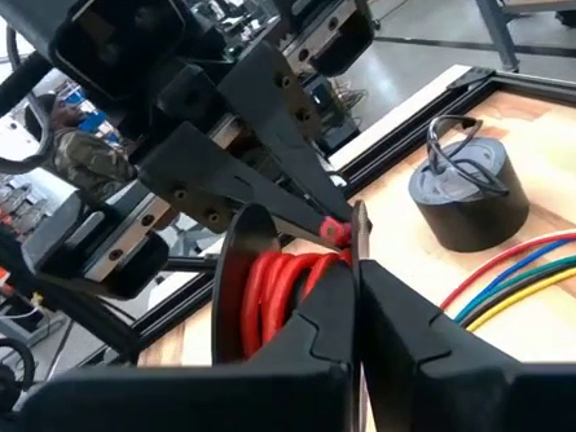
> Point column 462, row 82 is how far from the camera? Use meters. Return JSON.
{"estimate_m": 0.674}
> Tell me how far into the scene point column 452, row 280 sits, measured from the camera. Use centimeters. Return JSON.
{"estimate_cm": 42.3}
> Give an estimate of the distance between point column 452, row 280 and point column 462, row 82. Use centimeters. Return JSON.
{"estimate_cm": 40.1}
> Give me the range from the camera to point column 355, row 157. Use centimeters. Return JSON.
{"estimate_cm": 71.6}
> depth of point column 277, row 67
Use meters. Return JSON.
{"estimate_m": 0.164}
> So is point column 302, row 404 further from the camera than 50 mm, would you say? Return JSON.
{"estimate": false}
